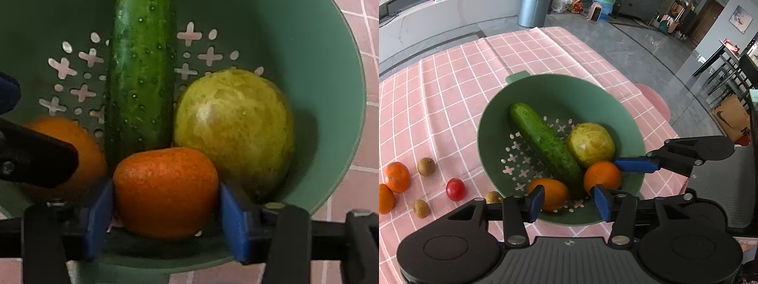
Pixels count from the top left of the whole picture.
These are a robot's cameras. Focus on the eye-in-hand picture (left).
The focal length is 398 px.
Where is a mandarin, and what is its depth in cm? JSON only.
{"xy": [166, 190], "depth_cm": 13.5}
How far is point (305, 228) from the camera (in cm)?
8.8
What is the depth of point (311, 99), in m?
0.20
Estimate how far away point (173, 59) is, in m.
0.21
